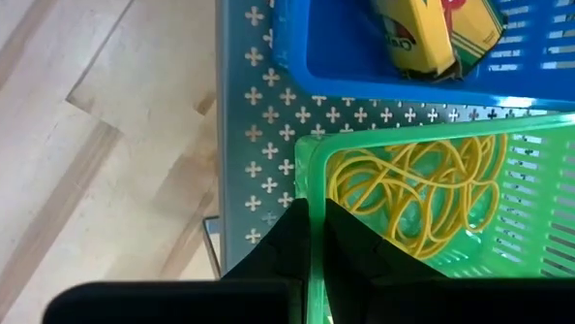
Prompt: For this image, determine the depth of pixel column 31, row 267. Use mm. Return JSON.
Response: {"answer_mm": 245}

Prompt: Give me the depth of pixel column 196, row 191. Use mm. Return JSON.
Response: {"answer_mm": 279}

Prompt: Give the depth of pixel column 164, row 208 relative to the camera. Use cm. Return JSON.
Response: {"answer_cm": 27.2}

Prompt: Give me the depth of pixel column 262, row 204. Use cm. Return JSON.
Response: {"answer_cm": 14.9}

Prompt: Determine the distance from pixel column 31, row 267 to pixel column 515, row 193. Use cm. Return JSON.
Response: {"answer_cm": 35.3}

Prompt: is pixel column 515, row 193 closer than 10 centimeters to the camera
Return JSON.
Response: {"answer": false}

